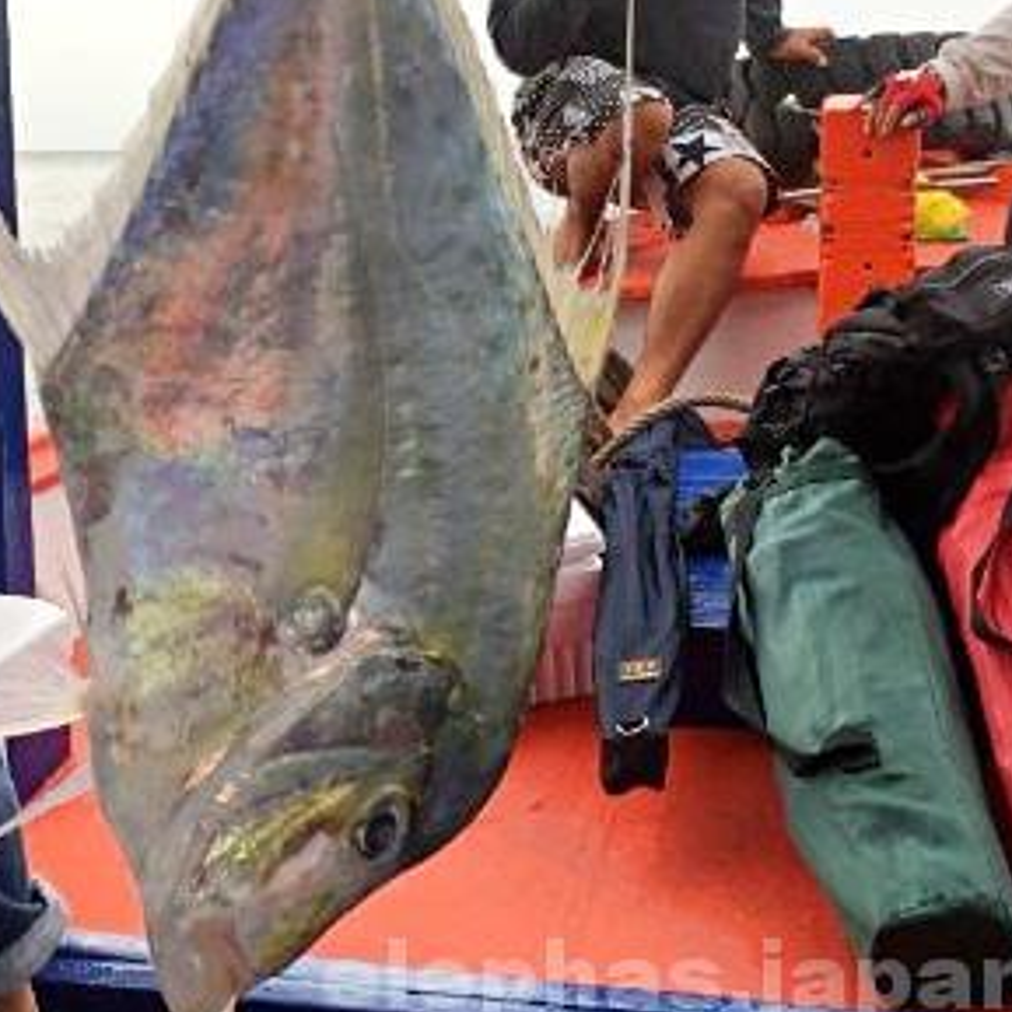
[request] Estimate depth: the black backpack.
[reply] Approx. 8.4 feet.
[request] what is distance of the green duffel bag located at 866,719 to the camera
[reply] Approx. 7.4 feet.
